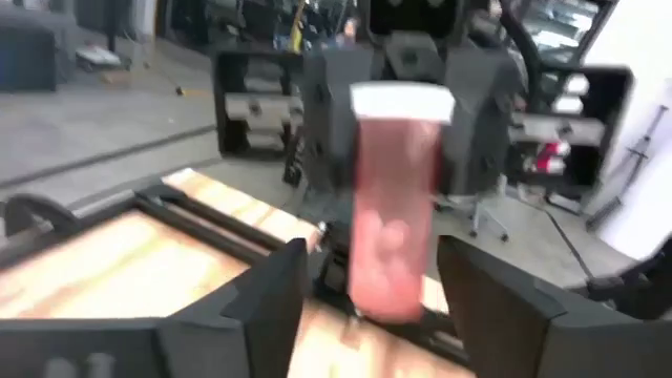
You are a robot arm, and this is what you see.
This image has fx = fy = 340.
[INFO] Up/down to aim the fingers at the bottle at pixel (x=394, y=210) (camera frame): up
